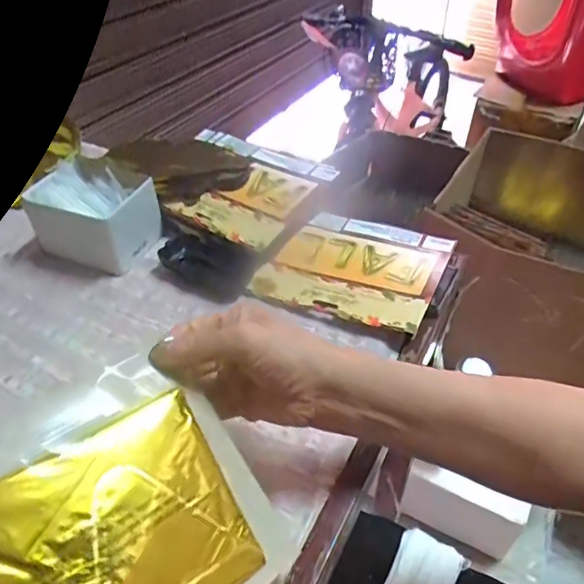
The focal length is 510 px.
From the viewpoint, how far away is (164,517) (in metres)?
0.29

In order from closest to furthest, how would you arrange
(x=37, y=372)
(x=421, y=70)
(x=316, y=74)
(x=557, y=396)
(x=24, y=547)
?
1. (x=24, y=547)
2. (x=557, y=396)
3. (x=37, y=372)
4. (x=316, y=74)
5. (x=421, y=70)

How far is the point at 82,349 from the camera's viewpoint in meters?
0.51

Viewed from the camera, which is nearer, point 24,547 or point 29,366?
point 24,547

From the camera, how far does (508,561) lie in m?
1.03

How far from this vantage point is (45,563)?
0.26 m

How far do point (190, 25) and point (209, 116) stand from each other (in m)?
0.35

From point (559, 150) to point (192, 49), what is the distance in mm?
1123

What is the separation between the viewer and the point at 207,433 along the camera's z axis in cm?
33.6

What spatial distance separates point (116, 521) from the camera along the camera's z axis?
282 mm

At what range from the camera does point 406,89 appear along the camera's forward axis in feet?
5.96

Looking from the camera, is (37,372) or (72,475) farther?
(37,372)

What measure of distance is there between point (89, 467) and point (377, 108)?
4.657 ft

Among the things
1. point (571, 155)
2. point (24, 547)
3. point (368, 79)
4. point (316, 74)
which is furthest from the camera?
point (316, 74)

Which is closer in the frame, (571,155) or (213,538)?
(213,538)

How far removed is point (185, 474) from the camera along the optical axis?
311mm

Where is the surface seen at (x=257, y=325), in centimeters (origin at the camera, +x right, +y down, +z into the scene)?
(-2.4, 2.3, 34.5)

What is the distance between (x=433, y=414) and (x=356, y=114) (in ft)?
4.37

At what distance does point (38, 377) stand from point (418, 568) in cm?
40.9

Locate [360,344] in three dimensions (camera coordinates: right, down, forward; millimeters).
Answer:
(66, 51, 495)

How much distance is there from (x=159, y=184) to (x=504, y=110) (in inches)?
43.59

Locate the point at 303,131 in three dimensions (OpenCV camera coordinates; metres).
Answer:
(0.039, -0.555, 1.757)

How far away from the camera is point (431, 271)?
546 mm
